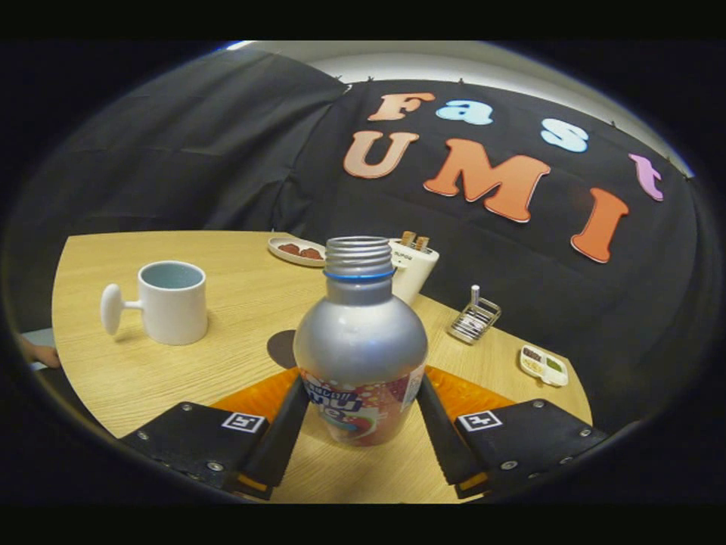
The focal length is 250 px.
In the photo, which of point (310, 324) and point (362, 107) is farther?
point (362, 107)

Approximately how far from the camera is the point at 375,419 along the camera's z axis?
10.6cm

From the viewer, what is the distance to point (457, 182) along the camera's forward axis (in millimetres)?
642

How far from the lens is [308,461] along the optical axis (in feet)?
0.416

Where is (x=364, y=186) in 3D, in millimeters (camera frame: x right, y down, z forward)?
(7, -327, 779)

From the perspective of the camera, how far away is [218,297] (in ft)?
0.997

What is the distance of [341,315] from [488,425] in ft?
0.259

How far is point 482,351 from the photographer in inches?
16.48

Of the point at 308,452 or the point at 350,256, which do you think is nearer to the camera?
the point at 350,256

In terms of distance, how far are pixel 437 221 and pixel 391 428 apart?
2.186 ft

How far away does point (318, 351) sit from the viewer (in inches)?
3.86

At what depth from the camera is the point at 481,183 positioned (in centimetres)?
61.3

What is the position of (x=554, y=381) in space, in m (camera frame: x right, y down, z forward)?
(0.386, 0.241, 0.334)

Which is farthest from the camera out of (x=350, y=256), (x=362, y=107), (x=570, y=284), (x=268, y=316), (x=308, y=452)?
(x=362, y=107)

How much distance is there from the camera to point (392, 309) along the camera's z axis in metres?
0.106

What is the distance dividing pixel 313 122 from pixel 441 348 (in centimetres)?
102.0

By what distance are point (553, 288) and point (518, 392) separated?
422mm

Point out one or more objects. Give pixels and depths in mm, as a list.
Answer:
- bottle (360, 356): 93 mm
